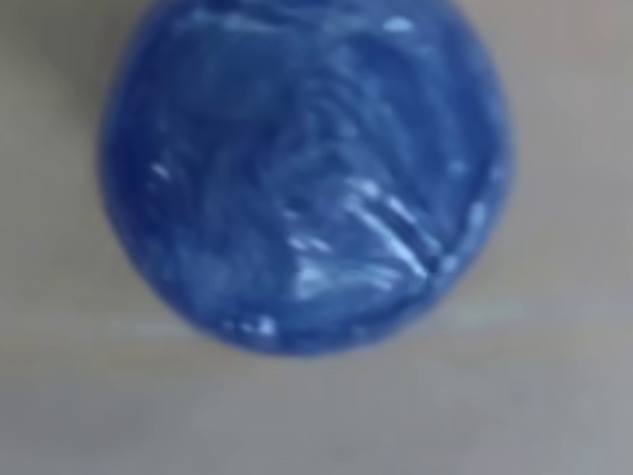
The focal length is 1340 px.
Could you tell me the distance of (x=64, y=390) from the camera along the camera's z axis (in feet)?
1.059

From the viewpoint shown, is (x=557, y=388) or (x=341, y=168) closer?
(x=341, y=168)

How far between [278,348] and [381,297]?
0.019m

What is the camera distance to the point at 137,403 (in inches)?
12.76

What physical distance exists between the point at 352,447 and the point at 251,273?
128 millimetres

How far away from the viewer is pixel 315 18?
205mm

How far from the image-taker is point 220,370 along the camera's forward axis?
32.4cm

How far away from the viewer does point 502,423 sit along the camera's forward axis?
0.329 m

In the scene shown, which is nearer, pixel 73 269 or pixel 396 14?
pixel 396 14

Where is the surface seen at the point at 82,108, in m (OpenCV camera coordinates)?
(-0.053, -0.029, 0.311)

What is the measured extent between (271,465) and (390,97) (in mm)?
145

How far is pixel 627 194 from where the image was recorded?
321 millimetres

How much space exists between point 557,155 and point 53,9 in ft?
0.391

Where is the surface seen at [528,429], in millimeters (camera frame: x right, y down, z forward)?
(53, 48, 330)

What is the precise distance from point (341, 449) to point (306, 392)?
0.017m

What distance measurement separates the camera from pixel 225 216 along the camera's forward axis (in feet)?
0.682

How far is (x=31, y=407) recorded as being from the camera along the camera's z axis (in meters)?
0.323

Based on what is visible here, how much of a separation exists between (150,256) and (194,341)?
0.111m

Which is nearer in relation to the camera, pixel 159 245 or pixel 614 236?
pixel 159 245

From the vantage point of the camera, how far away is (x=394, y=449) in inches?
12.97

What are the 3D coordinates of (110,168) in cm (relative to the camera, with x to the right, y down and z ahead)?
(-3.2, -1.1, 21.4)
